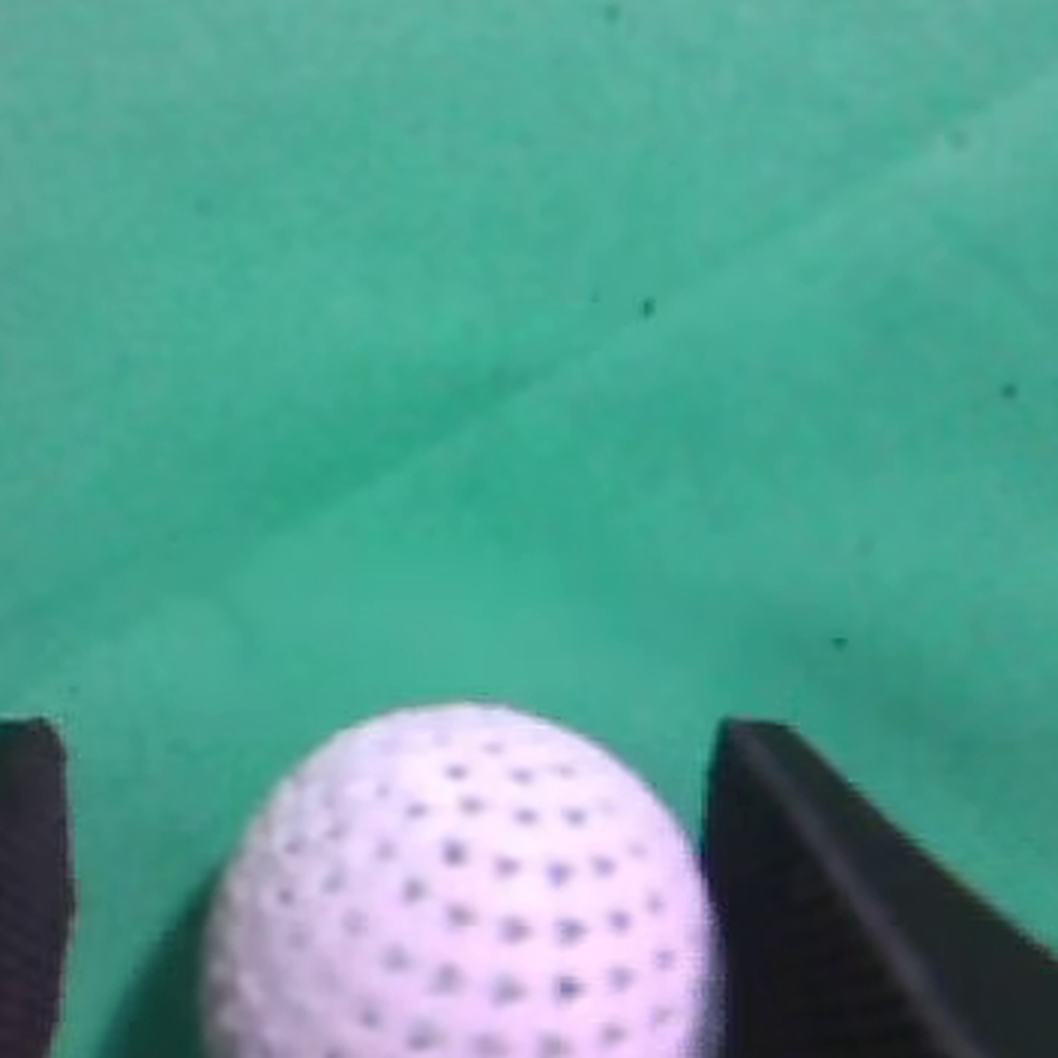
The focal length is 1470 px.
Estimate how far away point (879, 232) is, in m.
0.145
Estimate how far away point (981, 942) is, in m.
0.085
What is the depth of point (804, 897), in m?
0.094
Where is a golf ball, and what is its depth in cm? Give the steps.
Position in the image: (463, 963)
Endpoints: (205, 959), (714, 959)
Span in the image = 714 - 205 = 509 px
Real span ≈ 3.6 cm
Distance = focal length · real span / span in the image = 1470 · 3.6 / 509 = 10.4 cm
